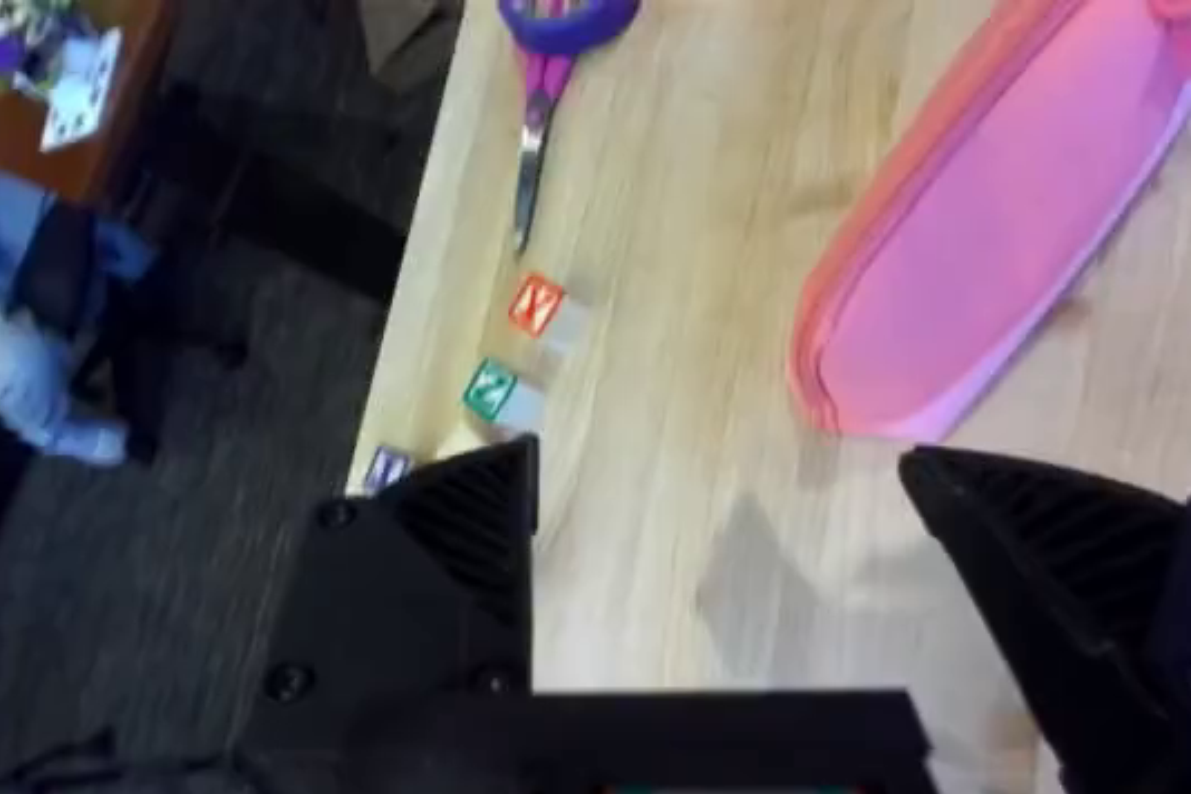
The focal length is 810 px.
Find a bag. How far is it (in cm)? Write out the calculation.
Position in the image: (1027, 155)
Edges: (903, 137), (1081, 264)
Apparent span = sqrt((1081 - 903)**2 + (264 - 137)**2) = 219 px
Real span ~ 8.9 cm
Distance = focal length * real span / apparent span = 810 * 8.9 / 219 = 32.9 cm
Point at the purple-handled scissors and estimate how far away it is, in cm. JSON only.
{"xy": [576, 34], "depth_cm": 50.4}
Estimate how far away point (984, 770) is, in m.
0.32
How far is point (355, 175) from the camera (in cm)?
204.2
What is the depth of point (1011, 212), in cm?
31.0
